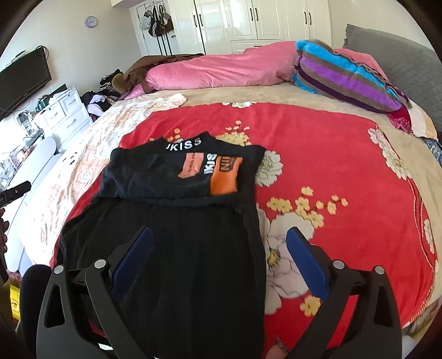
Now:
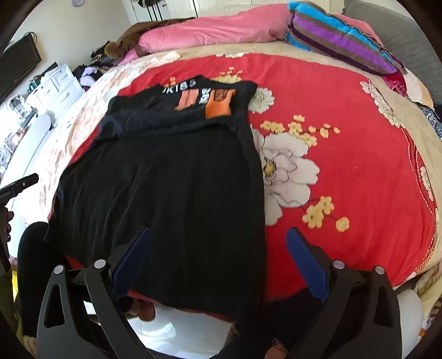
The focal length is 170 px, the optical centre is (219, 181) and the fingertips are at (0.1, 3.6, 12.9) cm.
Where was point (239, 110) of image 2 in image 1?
[246, 186]
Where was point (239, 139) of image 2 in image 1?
[245, 224]
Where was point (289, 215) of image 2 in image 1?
[287, 305]
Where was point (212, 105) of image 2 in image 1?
[217, 178]
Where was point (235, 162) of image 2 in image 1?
[239, 253]
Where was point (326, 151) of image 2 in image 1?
[332, 231]
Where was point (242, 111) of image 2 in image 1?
[249, 188]
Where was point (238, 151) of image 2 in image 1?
[243, 239]
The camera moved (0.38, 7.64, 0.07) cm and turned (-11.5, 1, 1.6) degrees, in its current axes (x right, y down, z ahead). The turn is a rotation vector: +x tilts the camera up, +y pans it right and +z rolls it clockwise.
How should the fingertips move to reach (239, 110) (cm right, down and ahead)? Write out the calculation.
Match in image 1: (246, 186)
Lens distortion: too large to triangulate
Depth by eye ≈ 28.6 cm
Right of the camera ≈ 3.6 cm
Down from the camera ≈ -13.0 cm
Offset = (right, down, depth) − fingertips = (3.6, -13.0, 28.6) − (0.1, 3.6, 12.9) = (3.5, -16.6, 15.7) cm
Between the fingers? no
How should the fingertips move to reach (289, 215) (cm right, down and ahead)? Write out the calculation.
Match in image 1: (287, 305)
Lens distortion: too large to triangulate
Depth by eye ≈ 18.2 cm
Right of the camera ≈ 8.0 cm
Down from the camera ≈ 3.9 cm
Offset = (right, down, depth) − fingertips = (8.0, 3.9, 18.2) − (0.1, 3.6, 12.9) = (7.9, 0.3, 5.3) cm
Between the fingers? no
